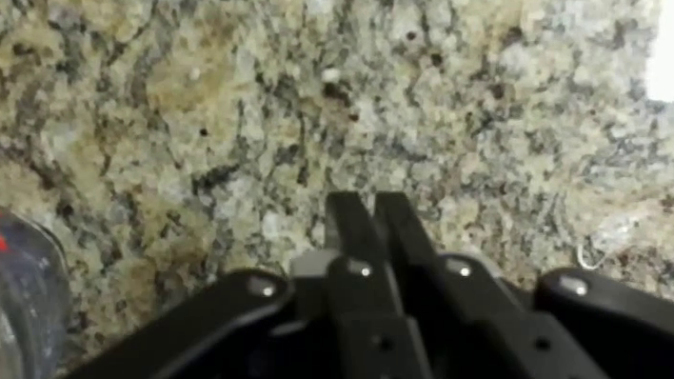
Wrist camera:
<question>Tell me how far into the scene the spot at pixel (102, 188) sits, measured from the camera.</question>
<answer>Maybe 196 millimetres.</answer>
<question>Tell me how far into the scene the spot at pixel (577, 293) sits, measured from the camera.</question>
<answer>Maybe 128 millimetres.</answer>
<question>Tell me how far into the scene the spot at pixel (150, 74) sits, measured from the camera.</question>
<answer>Maybe 195 millimetres.</answer>
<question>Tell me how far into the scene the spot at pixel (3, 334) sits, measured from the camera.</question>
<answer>Maybe 124 millimetres.</answer>
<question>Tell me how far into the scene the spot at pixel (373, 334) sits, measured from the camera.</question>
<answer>Maybe 103 millimetres.</answer>
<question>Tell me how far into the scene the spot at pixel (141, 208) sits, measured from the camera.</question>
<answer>Maybe 199 millimetres.</answer>
